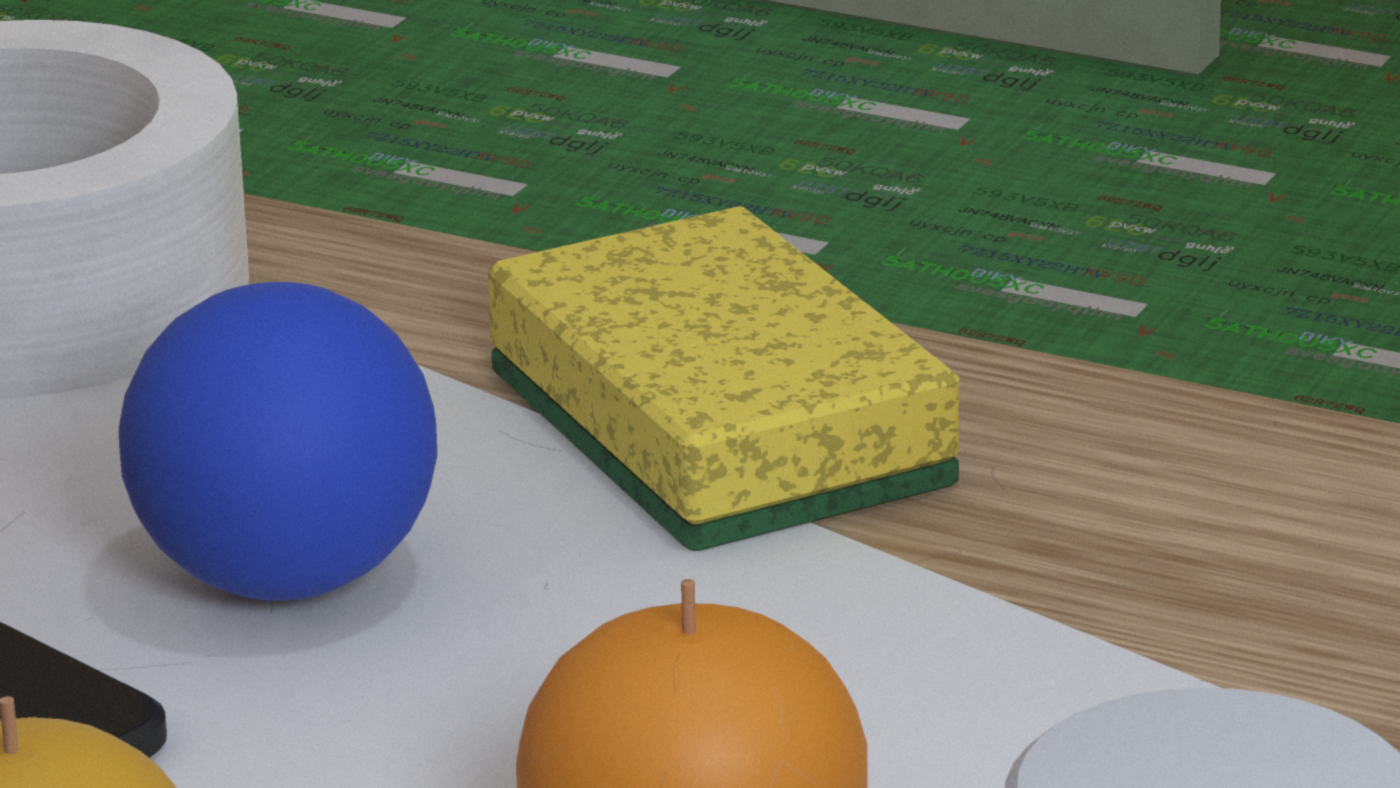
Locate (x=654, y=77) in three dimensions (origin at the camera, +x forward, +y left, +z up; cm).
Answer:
(288.0, 2.7, 18.5)

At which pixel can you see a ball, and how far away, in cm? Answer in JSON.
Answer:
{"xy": [277, 441], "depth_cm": 99.9}

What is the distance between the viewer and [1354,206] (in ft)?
8.846

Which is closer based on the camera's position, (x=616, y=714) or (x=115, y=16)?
(x=616, y=714)

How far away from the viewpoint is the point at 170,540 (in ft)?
3.333

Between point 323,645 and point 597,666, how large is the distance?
0.138 metres

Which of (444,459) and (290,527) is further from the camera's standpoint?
(444,459)

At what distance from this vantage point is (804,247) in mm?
2663

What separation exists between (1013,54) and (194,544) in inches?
75.76

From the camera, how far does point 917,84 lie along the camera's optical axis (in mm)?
2862

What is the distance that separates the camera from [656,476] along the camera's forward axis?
106.0cm

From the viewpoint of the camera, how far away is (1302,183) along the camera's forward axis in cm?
272.5

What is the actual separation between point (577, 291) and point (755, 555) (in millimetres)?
89

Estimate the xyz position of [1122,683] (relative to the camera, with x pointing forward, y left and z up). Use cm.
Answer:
(100.1, -8.6, -5.9)

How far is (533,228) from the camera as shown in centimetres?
269.2

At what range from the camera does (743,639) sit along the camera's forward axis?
2.950 ft

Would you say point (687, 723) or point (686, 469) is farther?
point (686, 469)

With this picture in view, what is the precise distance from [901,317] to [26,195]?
4.896ft
